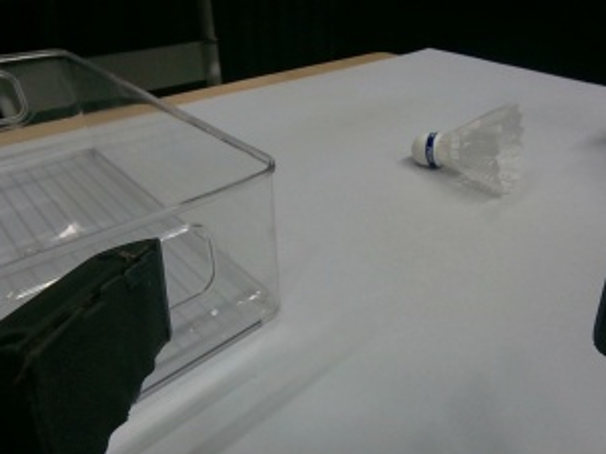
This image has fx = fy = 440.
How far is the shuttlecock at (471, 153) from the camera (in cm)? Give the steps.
True size ≈ 5.1 cm
Opposite edges: (461, 124), (484, 191)
Size in pixels = √((484 − 461)² + (191 − 124)²) = 71 px
Depth = focal length × true size / size in pixels = 440 × 5.1 / 71 = 31.6 cm
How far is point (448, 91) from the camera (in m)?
0.508
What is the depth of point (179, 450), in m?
0.152
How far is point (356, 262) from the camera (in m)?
0.242
